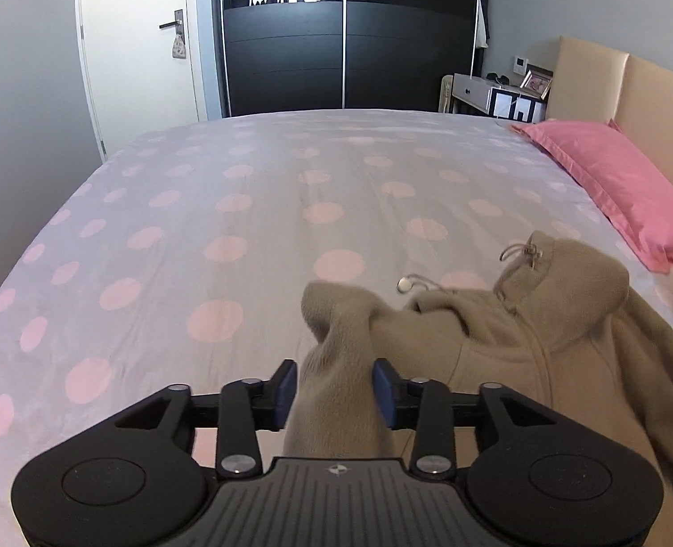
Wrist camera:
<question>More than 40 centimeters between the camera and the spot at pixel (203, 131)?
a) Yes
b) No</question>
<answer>a</answer>
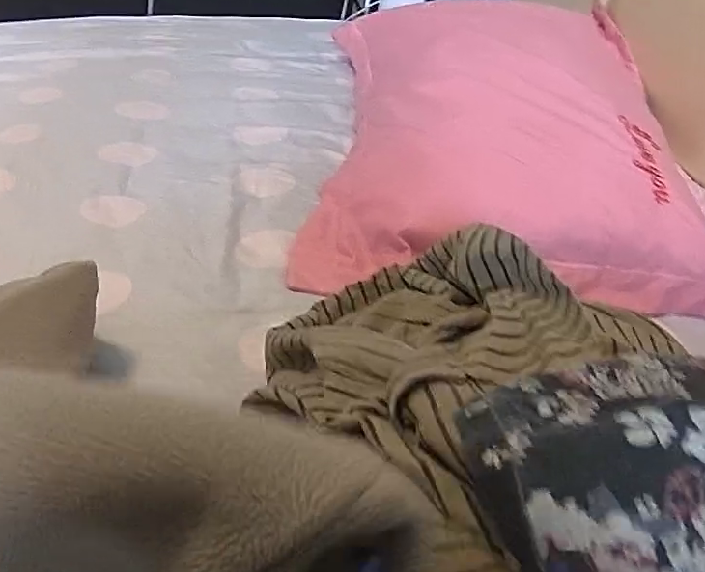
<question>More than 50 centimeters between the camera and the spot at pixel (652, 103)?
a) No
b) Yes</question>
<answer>b</answer>
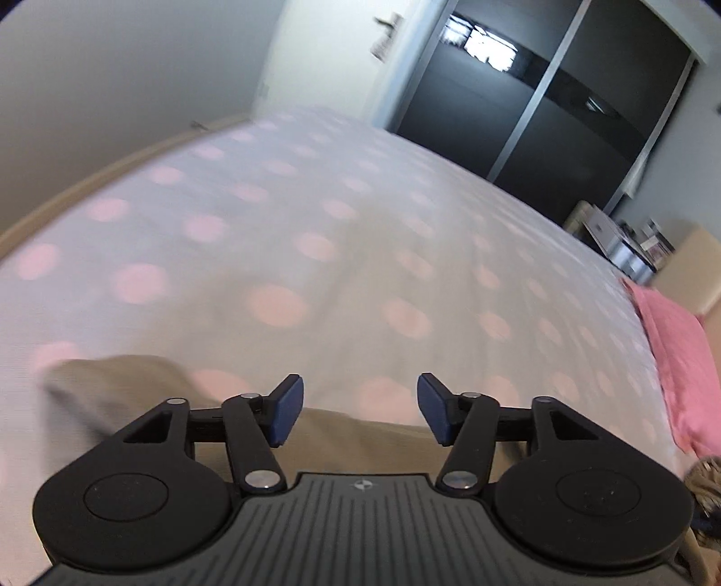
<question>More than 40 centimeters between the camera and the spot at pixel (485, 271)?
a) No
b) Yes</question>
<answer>b</answer>
